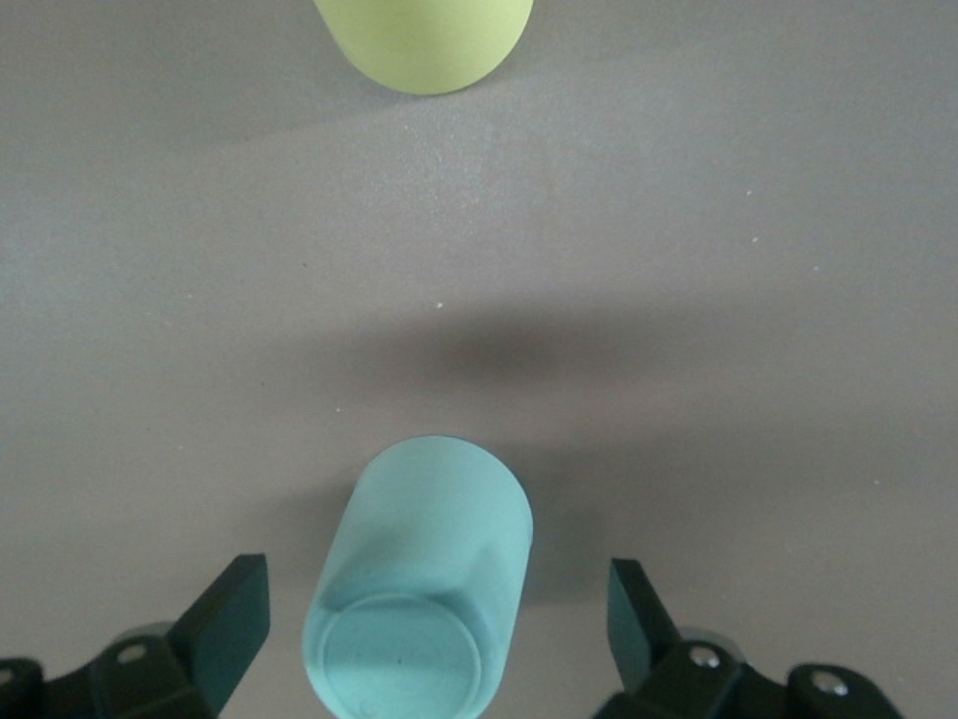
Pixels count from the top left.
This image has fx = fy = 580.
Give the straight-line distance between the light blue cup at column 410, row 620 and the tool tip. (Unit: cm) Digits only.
1.9
